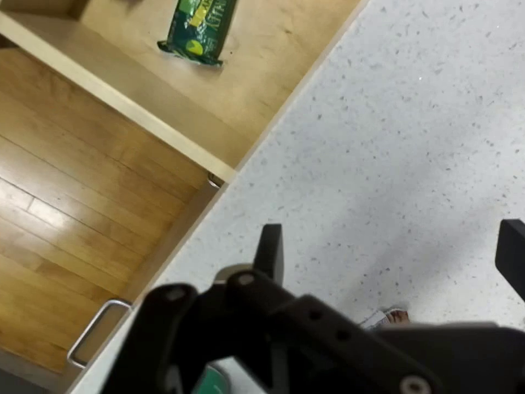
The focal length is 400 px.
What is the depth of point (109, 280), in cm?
125.1
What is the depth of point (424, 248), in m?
0.270
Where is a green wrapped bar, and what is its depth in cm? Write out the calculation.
Pixel: (201, 28)
Edges: (171, 21), (227, 34)
Span in the image = √((227 - 171)² + (34 - 21)²) = 57 px
True span ≈ 4.5 cm
Depth = focal length · true span / span in the image = 400 · 4.5 / 57 = 31.6 cm
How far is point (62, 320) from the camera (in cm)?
129.8
